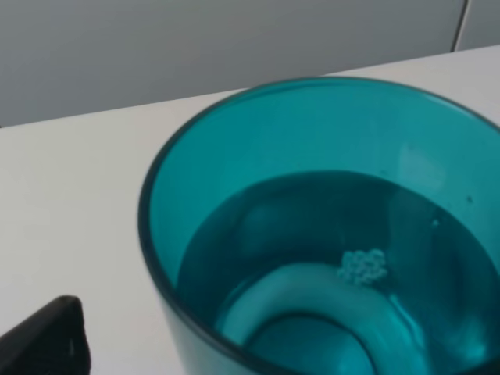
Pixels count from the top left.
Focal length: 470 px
- Give me the depth of point 46,22. Answer in a sentence.
- That's 34.7 cm.
- What distance is there between point 46,22 and point 123,295? Tell me briefly.
- About 25.1 cm.
- Is point 125,161 farther from the camera than point 123,295? (Y/N)
- Y
- For this image, determine the depth of point 470,87. Tell me briefly.
- About 28.0 cm.
- Which is nearer in depth, point 146,316 or point 68,85? Answer in a sentence.
- Point 146,316 is closest.
- please estimate depth for point 165,89
Tell me briefly.
- 40.8 cm, roughly.
- how far point 68,85 from point 470,87
Tell me briefly.
- About 29.7 cm.
